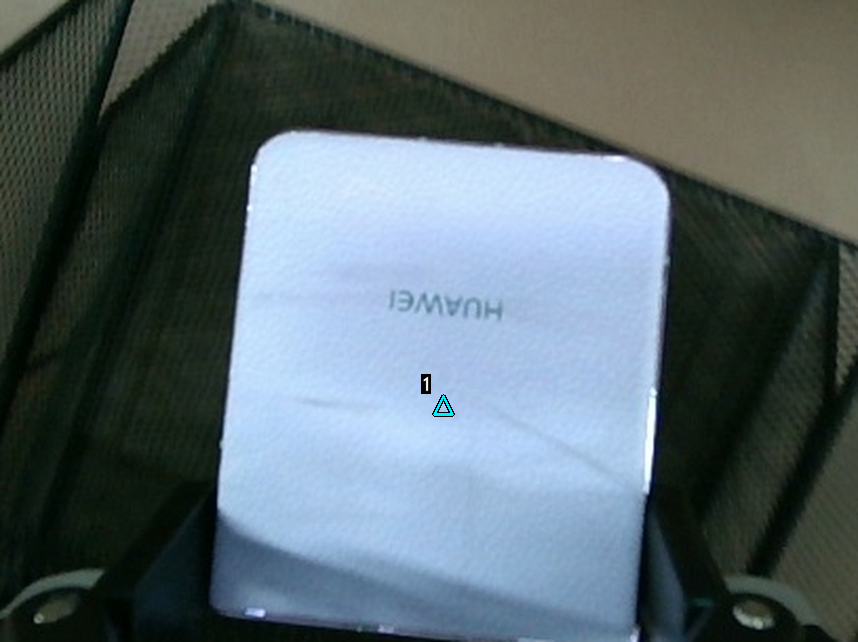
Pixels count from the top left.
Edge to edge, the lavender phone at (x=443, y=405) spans 75 millimetres.
